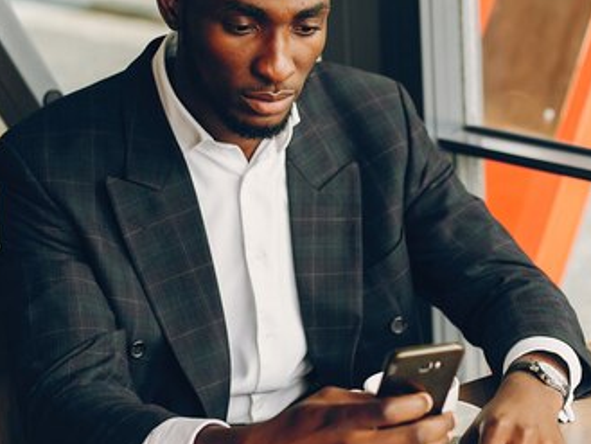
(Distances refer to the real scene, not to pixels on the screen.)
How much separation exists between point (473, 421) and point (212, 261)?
46 cm

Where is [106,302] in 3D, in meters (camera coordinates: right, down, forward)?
(-0.24, 0.10, 1.77)

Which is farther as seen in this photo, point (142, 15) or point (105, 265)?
point (142, 15)

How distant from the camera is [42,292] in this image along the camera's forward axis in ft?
5.62

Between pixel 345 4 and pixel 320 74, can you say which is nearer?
pixel 320 74

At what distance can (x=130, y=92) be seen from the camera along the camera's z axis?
1903 mm

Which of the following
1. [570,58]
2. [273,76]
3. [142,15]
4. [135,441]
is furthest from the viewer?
[142,15]

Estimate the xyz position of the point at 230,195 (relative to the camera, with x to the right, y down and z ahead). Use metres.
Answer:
(-0.09, -0.04, 1.90)

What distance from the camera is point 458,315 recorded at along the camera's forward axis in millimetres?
2002

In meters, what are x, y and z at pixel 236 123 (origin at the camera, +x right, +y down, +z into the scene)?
(-0.08, -0.13, 1.84)

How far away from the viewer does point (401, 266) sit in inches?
78.7

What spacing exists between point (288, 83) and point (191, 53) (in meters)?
0.15

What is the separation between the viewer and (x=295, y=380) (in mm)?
1936

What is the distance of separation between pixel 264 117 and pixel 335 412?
1.98 feet

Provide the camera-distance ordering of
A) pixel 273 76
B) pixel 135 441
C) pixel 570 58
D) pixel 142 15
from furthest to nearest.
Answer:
1. pixel 142 15
2. pixel 570 58
3. pixel 273 76
4. pixel 135 441

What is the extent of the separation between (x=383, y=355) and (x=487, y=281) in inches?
7.6

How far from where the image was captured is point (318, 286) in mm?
1922

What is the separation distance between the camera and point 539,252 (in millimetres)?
2836

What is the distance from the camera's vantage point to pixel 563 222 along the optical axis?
2.82 meters

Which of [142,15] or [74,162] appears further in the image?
[142,15]

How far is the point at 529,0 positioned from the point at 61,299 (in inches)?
58.0

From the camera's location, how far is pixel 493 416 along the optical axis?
153cm

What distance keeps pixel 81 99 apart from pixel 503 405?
74 cm
